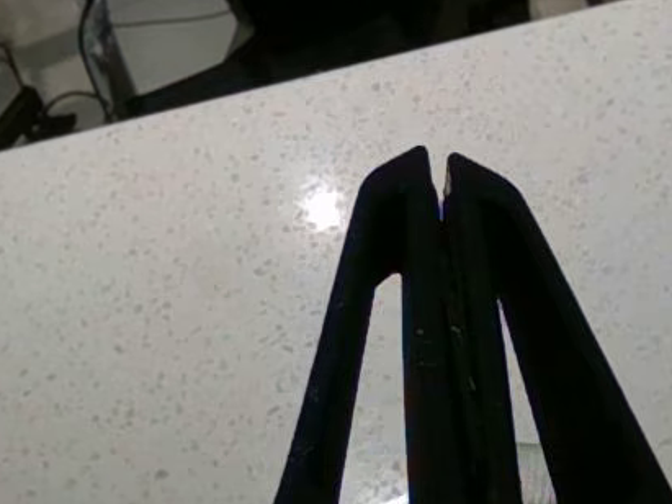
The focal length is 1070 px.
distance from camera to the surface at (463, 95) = 19.9 inches
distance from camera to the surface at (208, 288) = 18.5 inches
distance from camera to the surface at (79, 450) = 17.3 inches
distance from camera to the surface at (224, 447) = 17.1 inches
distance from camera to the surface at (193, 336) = 18.1 inches
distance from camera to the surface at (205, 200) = 19.4 inches
